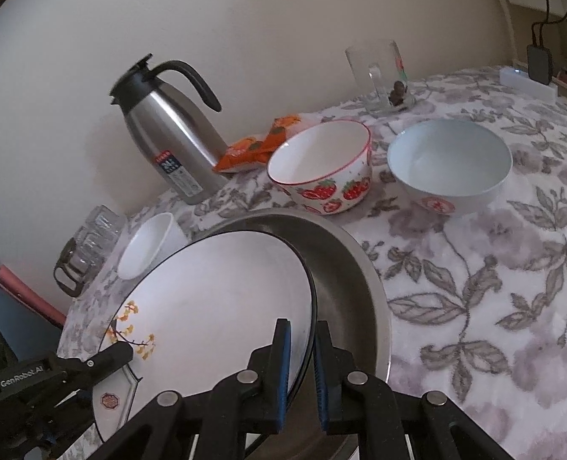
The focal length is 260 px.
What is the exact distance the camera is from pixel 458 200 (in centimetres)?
15.4

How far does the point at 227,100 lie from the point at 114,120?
286 mm

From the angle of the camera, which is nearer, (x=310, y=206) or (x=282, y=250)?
(x=282, y=250)

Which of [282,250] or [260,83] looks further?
[260,83]

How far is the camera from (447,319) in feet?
0.492

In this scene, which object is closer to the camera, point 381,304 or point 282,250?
point 381,304

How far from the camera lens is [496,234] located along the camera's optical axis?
6.49 inches

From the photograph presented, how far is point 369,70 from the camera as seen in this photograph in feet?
0.944

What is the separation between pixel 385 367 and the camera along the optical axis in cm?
10.3

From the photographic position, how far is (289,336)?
0.344 feet

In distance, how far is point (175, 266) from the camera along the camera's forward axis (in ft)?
0.676

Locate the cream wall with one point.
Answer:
(251, 24)

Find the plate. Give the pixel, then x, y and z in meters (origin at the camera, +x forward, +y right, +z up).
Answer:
(217, 299), at (0.183, -0.049, -0.050)

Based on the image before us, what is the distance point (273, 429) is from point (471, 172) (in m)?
0.256

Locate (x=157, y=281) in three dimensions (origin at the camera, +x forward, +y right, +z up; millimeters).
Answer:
(205, -111, -42)

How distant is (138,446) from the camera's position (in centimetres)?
4.5

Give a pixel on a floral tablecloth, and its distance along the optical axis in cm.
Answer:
[505, 278], 14.1 cm

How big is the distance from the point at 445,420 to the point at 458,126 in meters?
0.254

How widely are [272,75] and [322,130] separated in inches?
10.42

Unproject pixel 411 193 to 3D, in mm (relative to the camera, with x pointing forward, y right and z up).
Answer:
(184, 99, 31)
